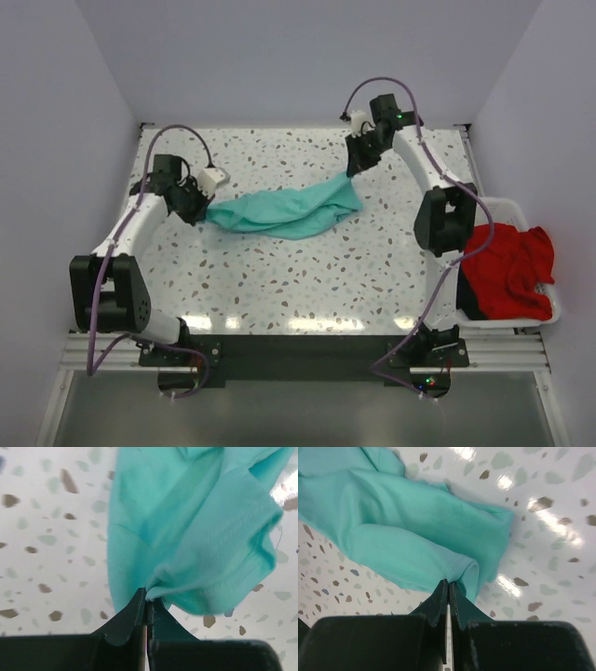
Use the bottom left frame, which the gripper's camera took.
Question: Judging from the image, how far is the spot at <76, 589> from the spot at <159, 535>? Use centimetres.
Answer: 12.5 cm

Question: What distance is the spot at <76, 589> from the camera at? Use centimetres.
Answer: 26.0 cm

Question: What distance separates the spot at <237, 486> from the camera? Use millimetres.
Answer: 188 mm

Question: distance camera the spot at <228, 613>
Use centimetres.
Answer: 24.3 cm

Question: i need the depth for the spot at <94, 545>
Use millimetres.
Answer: 242 mm

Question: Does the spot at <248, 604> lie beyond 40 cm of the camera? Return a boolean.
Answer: false

